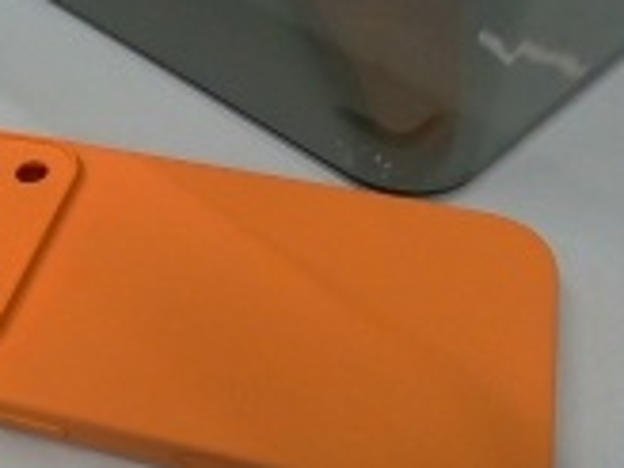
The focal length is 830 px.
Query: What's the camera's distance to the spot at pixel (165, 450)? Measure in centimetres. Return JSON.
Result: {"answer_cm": 15}
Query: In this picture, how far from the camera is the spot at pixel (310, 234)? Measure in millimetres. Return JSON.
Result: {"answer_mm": 184}
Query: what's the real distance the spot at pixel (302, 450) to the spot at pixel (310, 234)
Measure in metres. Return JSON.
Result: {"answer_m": 0.05}
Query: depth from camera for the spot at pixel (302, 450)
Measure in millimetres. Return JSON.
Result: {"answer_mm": 147}
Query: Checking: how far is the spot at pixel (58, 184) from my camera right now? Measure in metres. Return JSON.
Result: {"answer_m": 0.18}
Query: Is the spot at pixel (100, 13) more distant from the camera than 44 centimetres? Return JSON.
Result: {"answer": false}
